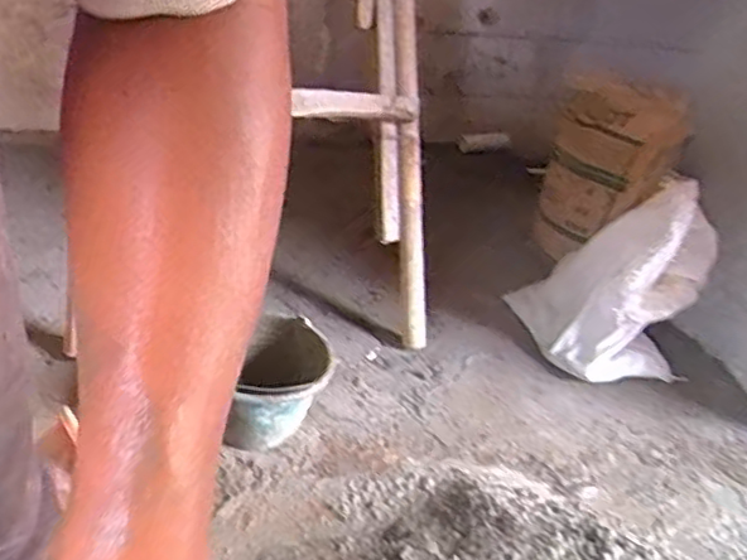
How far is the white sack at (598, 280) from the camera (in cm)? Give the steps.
Opposite edges: (544, 357), (717, 233)
Physical size ≈ 40.1 cm
Size in the image = √((717 − 544)² + (357 − 233)²) = 213 px
Focal length ≈ 740 px
Distance from the camera = focal length × physical size ÷ size in the image = 740 × 40.1 ÷ 213 = 139.3 cm
